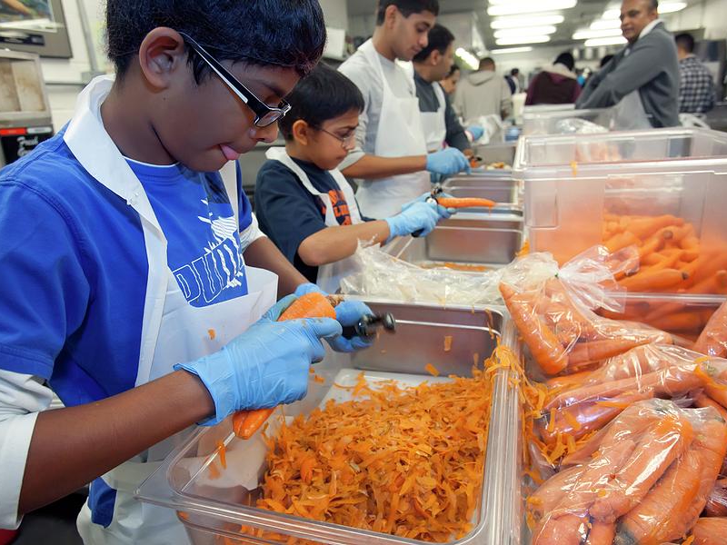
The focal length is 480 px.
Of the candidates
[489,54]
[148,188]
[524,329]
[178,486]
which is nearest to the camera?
[178,486]

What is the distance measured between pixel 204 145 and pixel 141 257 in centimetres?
24

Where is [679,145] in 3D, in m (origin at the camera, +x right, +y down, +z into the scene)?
(1.45, -0.58, 2.21)

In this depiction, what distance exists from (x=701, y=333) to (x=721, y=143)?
3.39 feet

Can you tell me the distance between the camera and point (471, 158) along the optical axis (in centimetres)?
419

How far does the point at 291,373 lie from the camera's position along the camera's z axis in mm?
877

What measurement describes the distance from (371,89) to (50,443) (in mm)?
2657

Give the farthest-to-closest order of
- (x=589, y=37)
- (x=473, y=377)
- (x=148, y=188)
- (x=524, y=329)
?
(x=589, y=37) → (x=473, y=377) → (x=524, y=329) → (x=148, y=188)

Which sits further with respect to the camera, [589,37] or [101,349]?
[589,37]

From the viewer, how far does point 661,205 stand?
65.7 inches

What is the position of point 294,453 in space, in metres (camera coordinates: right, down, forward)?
(-0.14, 0.38, 1.00)

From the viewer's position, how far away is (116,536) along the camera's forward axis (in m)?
1.02

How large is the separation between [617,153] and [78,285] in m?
2.32

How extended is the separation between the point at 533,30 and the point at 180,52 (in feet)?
53.1

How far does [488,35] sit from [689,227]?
1609cm

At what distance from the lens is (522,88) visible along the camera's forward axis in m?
16.2

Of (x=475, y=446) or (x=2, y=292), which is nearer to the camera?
(x=2, y=292)

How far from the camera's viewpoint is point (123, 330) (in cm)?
87

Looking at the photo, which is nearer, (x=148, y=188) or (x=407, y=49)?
(x=148, y=188)

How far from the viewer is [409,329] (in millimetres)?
1448

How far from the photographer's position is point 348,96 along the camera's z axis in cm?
182

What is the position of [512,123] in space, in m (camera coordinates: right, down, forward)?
(2.56, -2.58, 8.29)

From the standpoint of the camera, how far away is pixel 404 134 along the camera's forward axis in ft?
10.1
